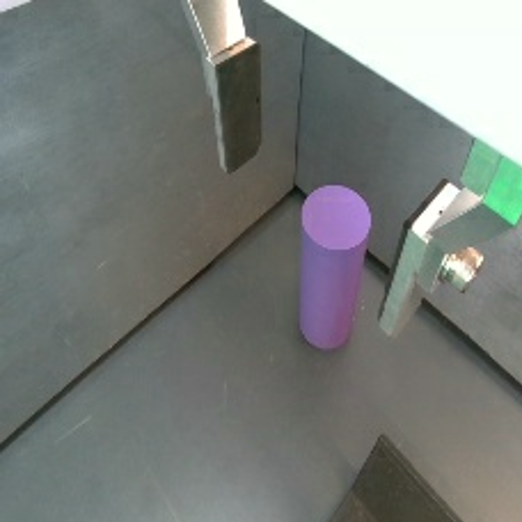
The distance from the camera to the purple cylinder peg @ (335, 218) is 10.2 in.
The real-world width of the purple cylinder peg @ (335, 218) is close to 1.7 in.
